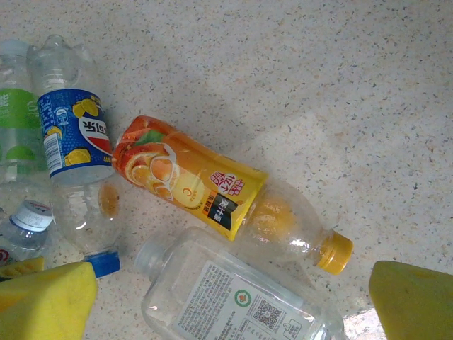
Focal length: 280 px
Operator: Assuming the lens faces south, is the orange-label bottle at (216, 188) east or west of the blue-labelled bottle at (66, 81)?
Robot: west
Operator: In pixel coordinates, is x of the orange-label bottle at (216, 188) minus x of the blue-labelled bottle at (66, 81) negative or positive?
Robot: positive
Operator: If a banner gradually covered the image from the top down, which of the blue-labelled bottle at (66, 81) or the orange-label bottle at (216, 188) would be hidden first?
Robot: the blue-labelled bottle
